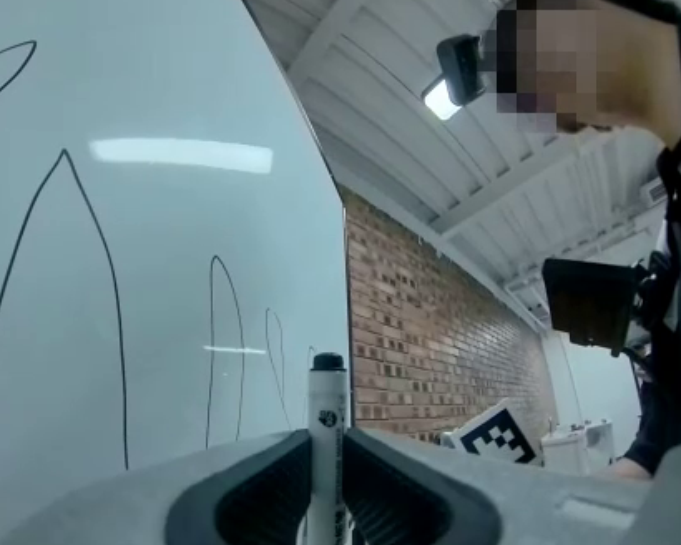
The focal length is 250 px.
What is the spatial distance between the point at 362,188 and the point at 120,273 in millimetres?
1769

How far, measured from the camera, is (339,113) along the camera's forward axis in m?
1.580

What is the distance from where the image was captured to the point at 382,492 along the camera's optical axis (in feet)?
0.218

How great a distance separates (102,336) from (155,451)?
0.192 feet

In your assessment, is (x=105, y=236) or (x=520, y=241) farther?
(x=520, y=241)

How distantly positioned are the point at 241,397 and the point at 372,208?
1656 mm

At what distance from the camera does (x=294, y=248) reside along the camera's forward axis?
0.305m

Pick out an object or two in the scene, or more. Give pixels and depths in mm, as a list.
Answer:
- black-capped marker [324,474]: 85 mm

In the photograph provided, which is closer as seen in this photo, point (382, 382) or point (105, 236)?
point (105, 236)

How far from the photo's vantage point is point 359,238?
1.444m

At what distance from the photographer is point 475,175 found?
77.77 inches

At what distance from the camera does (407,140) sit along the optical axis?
173.7 centimetres

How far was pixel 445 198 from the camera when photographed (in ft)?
7.156

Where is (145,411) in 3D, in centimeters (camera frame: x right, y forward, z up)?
(-8.9, 8.4, -6.0)

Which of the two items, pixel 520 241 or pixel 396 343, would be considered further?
pixel 520 241

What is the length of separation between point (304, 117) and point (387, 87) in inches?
51.73

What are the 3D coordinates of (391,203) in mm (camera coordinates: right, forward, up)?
(386, 1914, 532)

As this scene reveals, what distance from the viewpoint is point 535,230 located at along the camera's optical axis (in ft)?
8.080
